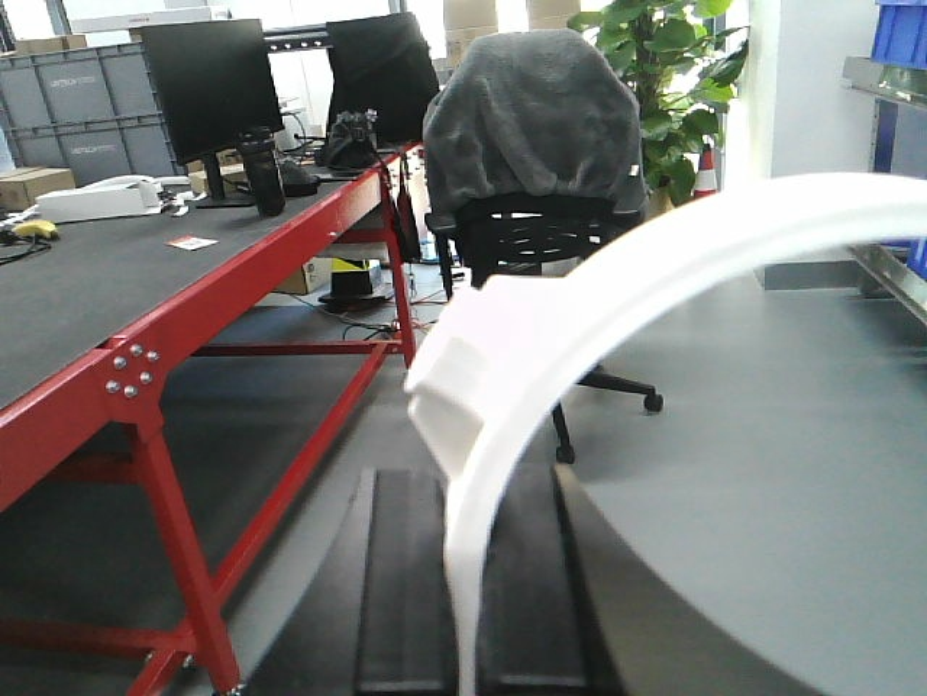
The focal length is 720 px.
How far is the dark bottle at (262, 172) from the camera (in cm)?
163.4
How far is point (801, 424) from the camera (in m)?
1.974
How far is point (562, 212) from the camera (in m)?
2.136
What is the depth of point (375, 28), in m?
2.349
